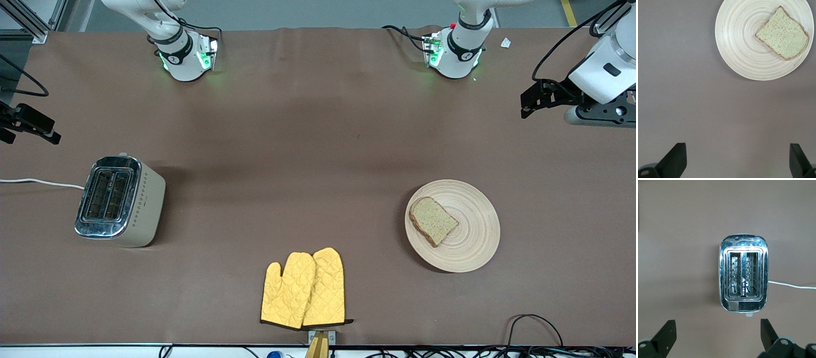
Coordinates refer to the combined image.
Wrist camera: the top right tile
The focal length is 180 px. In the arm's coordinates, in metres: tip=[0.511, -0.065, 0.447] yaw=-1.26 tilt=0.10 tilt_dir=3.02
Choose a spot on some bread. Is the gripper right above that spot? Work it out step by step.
Bread: at (783, 34)
Going straight down, the gripper lands at: (751, 82)
Error right in the picture ≈ 0.100 m
Error up in the picture ≈ 0.155 m
Picture right, in the arm's axes = (cos(yaw), sin(yaw)) = (cos(-1.26), sin(-1.26)) = (0.306, -0.952)
Picture up, in the arm's axes = (-sin(yaw), cos(yaw)) = (0.952, 0.306)
Move = error right * picture right + error up * picture up = 0.100 * (0.306, -0.952) + 0.155 * (0.952, 0.306) = (0.178, -0.048) m
New position = tip + move = (0.511, -0.065) + (0.178, -0.048) = (0.689, -0.113) m
Length of the move = sqrt(0.178^2 + (-0.048)^2) = 0.184 m
Lined up (within 0.02 m)? 0.184 >= 0.02, so no
